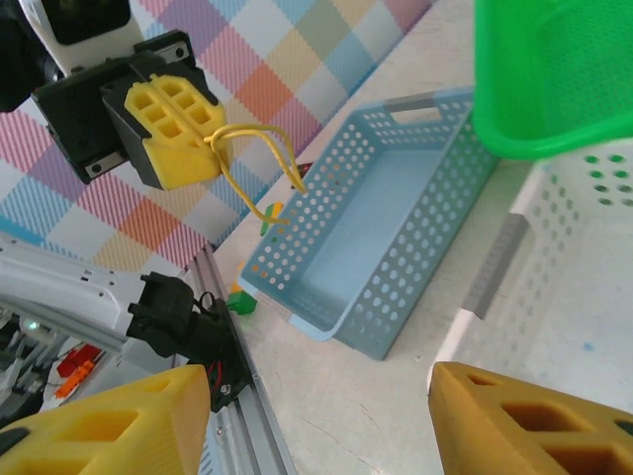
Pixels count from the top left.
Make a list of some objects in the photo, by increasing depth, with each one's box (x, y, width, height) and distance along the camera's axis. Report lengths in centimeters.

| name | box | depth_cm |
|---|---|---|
| white plastic basket | [436, 140, 197, 272] | 30.3 |
| green plastic basket | [474, 0, 159, 159] | 43.2 |
| blue plastic basket | [239, 88, 258, 271] | 51.6 |

